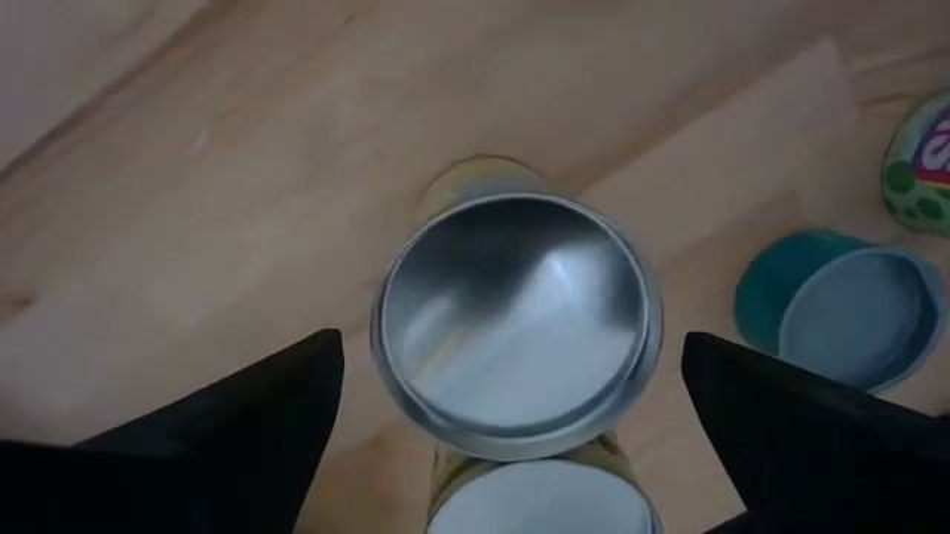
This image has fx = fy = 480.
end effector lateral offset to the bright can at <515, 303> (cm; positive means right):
-0.1
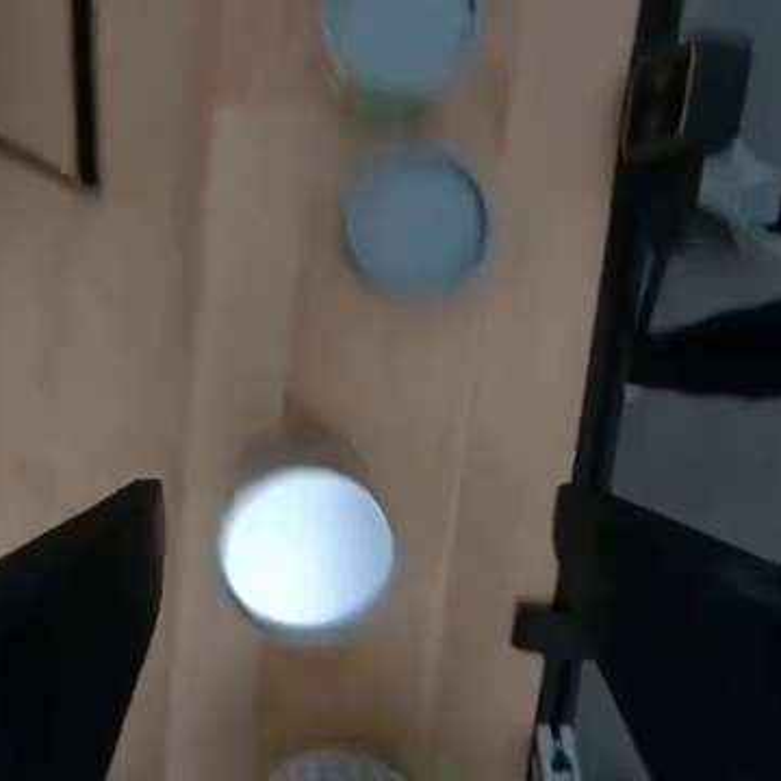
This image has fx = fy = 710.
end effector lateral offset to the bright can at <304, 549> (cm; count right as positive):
-1.2
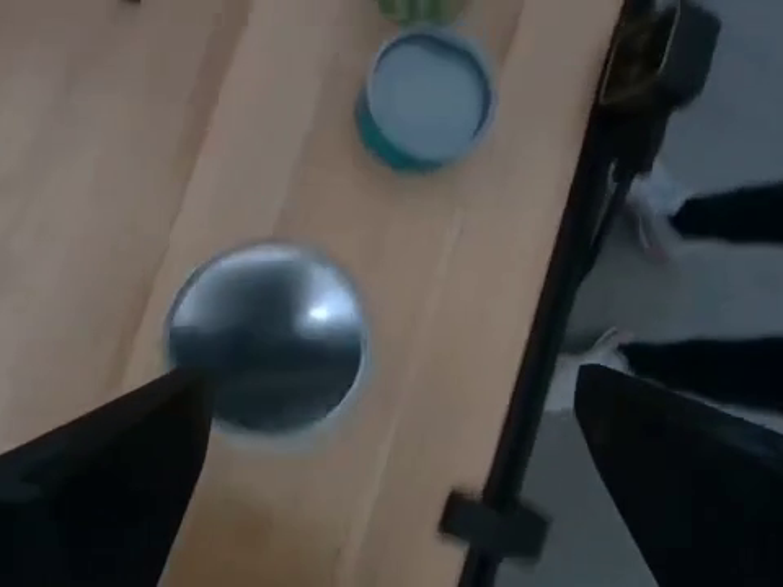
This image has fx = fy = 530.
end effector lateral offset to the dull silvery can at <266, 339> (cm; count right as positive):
-3.9
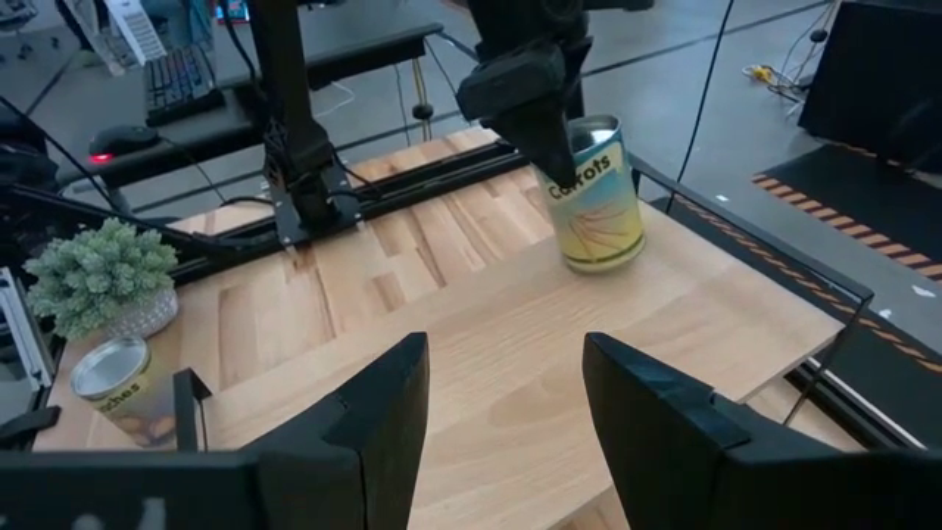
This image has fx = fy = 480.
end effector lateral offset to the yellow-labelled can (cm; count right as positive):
8.3
